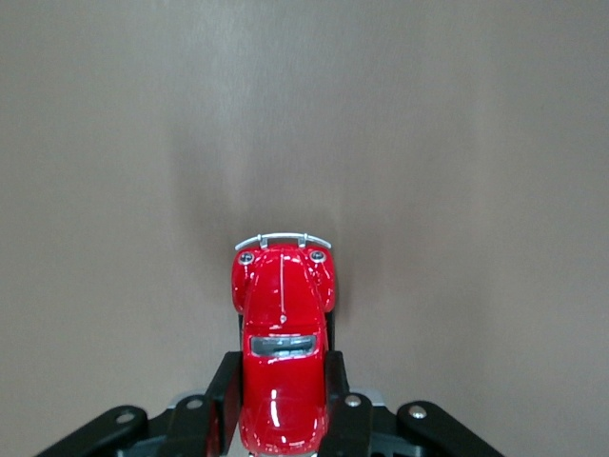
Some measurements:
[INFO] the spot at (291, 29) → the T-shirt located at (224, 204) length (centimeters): Not visible
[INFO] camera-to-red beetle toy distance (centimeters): 14
